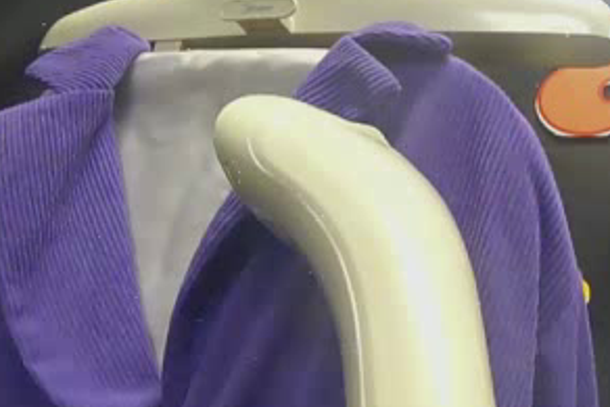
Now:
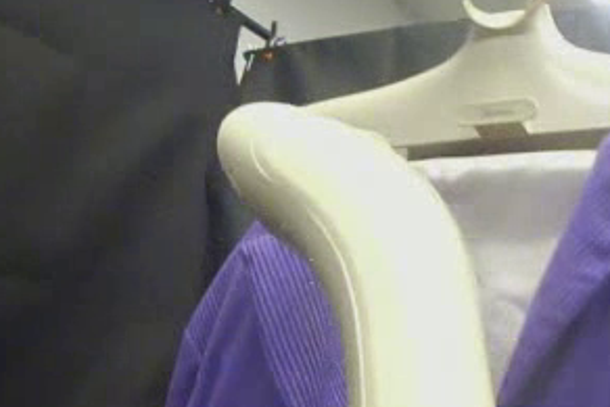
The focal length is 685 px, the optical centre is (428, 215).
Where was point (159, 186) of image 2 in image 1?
[17, 85]
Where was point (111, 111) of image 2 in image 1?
out of view
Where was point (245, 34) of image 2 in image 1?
out of view
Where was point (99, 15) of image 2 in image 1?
out of view
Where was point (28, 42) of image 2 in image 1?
out of view
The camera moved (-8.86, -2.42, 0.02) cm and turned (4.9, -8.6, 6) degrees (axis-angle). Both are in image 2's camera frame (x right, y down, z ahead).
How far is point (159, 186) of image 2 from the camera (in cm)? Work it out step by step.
In image 1: (17, 85)
Lens distortion: too large to triangulate
Depth by eye: about 104.0 cm
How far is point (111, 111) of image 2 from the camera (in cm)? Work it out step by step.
In image 1: out of view, so can't triangulate
Depth by eye: about 97.2 cm
